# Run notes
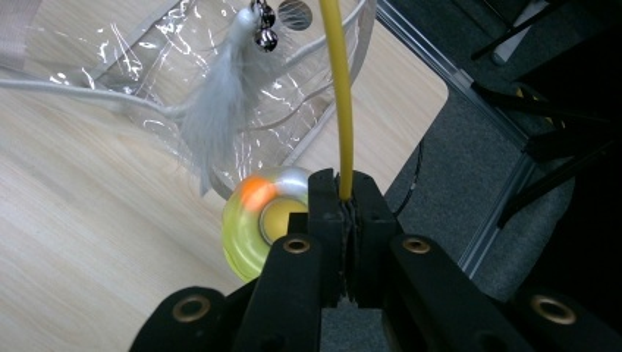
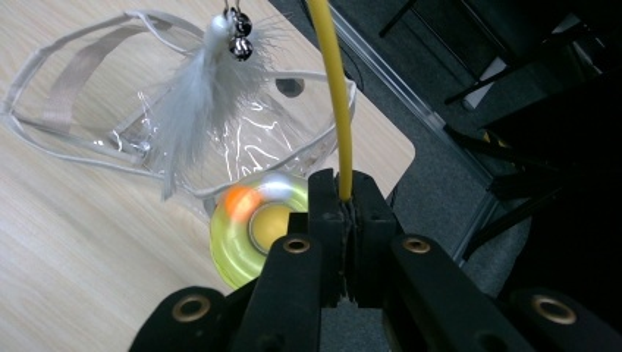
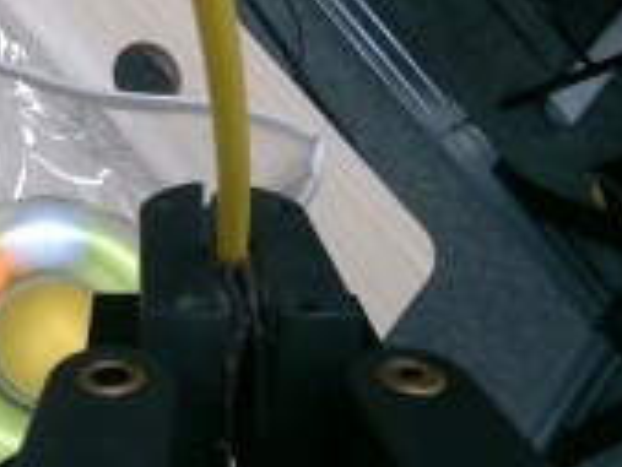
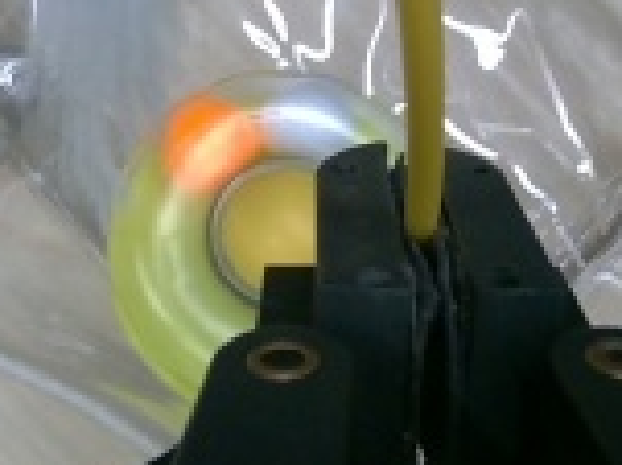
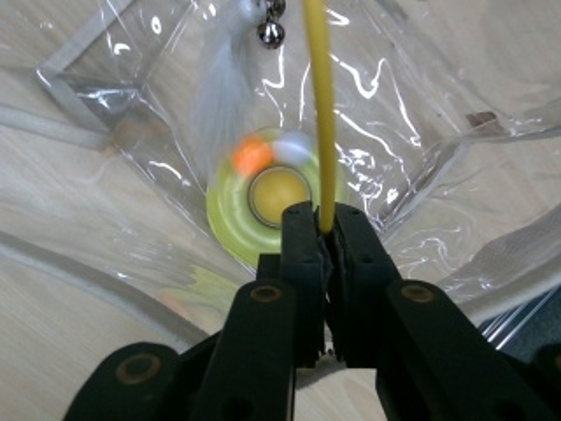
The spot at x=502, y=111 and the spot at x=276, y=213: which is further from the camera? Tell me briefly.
The spot at x=502, y=111 is the more distant one.
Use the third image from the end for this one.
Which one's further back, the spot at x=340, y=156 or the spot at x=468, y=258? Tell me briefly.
I think the spot at x=468, y=258.
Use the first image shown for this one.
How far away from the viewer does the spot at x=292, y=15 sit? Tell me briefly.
I'd estimate 441 mm.
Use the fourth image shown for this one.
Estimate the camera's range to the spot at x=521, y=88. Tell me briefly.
About 350 mm from the camera.
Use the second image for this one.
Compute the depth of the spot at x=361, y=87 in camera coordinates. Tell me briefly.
The camera is 1300 mm from the spot at x=361, y=87.
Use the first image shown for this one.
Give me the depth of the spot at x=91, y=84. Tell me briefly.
Close to 363 mm.
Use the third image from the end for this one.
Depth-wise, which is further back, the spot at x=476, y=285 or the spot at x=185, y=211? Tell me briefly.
Farther: the spot at x=476, y=285
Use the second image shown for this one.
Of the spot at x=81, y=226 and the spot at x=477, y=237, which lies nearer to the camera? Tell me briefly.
The spot at x=81, y=226, I think.
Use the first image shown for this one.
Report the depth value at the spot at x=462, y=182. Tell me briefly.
The camera is 1196 mm from the spot at x=462, y=182.
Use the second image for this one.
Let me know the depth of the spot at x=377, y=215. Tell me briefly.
It's roughly 80 mm from the lens.
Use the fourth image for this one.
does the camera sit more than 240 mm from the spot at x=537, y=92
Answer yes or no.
yes
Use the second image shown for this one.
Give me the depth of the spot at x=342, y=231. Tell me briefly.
80 mm from the camera.
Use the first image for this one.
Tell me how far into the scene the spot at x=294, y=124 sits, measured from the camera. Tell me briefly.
Its depth is about 415 mm.
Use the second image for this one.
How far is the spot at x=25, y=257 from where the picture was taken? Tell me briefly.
Depth: 378 mm.
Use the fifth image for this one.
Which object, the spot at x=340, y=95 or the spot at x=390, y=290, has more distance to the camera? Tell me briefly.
the spot at x=340, y=95
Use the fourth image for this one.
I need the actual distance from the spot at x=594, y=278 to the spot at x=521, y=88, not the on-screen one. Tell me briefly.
~79 mm
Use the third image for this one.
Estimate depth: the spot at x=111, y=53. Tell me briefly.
I'd estimate 524 mm.
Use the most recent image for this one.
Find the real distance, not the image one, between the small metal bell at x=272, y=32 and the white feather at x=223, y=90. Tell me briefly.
approx 52 mm
